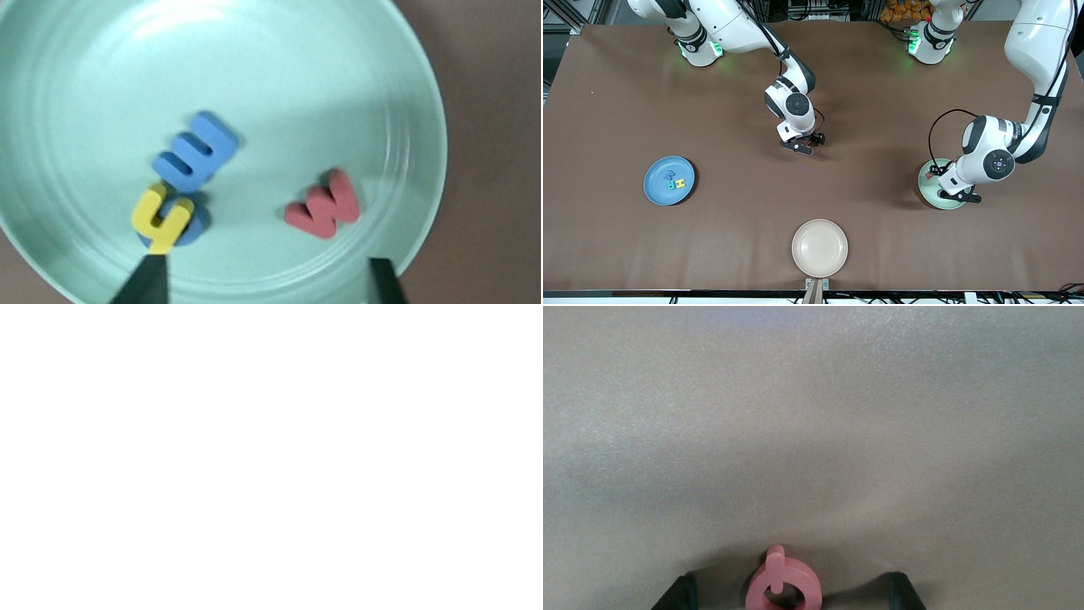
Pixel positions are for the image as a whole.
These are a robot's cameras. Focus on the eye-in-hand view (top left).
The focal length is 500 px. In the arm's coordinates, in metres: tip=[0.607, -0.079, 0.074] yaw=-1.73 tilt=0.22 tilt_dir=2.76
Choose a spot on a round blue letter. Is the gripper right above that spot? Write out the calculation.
Round blue letter: pixel (189, 228)
Going straight down, the gripper lands at: (283, 193)
Gap right in the picture ≈ -0.045 m
Gap up in the picture ≈ -0.016 m
Picture right, in the arm's axes = (cos(yaw), sin(yaw)) = (cos(-1.73), sin(-1.73)) = (-0.159, -0.987)
Picture up, in the arm's axes = (-sin(yaw), cos(yaw)) = (0.987, -0.159)
Move = gap right × picture right + gap up × picture up = -0.045 × (-0.159, -0.987) + (-0.016) × (0.987, -0.159) = (-0.009, 0.047) m
Goal = tip + move = (0.607, -0.079) + (-0.009, 0.047) = (0.598, -0.032) m
Distance to move = √((-0.009)² + 0.047²) = 0.048 m
Lined up (within 0.02 m)? 0.048 ≥ 0.02, so no
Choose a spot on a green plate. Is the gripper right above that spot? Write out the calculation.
Green plate: pixel (206, 23)
Going straight down, the gripper lands at: (283, 193)
Gap right in the picture ≈ -0.031 m
Gap up in the picture ≈ 0.080 m
Picture right, in the arm's axes = (cos(yaw), sin(yaw)) = (cos(-1.73), sin(-1.73)) = (-0.159, -0.987)
Picture up, in the arm's axes = (-sin(yaw), cos(yaw)) = (0.987, -0.159)
Move = gap right × picture right + gap up × picture up = -0.031 × (-0.159, -0.987) + 0.080 × (0.987, -0.159) = (0.084, 0.018) m
Goal = tip + move = (0.607, -0.079) + (0.084, 0.018) = (0.691, -0.061) m
Distance to move = √(0.084² + 0.018²) = 0.086 m
Lined up (within 0.02 m)? 0.086 ≥ 0.02, so no
